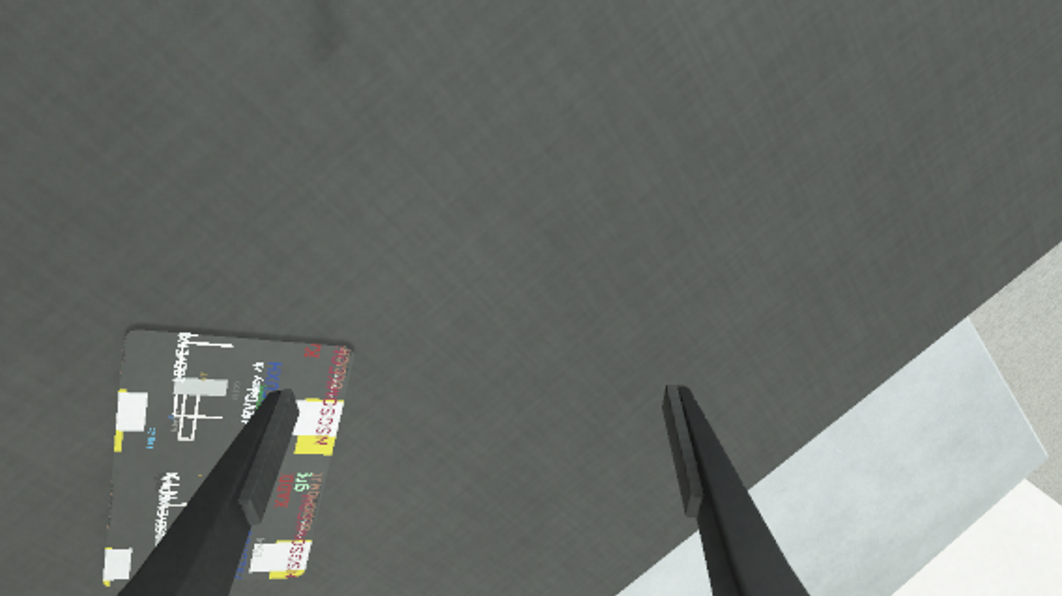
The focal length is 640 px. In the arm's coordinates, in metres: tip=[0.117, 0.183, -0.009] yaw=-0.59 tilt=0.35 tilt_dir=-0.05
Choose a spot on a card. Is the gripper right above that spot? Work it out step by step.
Card: at (195, 425)
Going straight down, the gripper lands at: (436, 284)
Offset right in the picture ≈ -0.067 m
Offset up in the picture ≈ -0.030 m
Picture right, in the arm's axes = (cos(yaw), sin(yaw)) = (cos(-0.59), sin(-0.59)) = (0.831, -0.556)
Picture up, in the arm's axes = (-sin(yaw), cos(yaw)) = (0.556, 0.831)
Move = offset right × picture right + offset up × picture up = -0.067 × (0.831, -0.556) + (-0.030) × (0.556, 0.831) = (-0.072, 0.012) m
New position = tip + move = (0.117, 0.183) + (-0.072, 0.012) = (0.045, 0.195) m
Length of the move = √((-0.072)² + 0.012²) = 0.073 m
Lined up (within 0.02 m)? 0.073 ≥ 0.02, so no
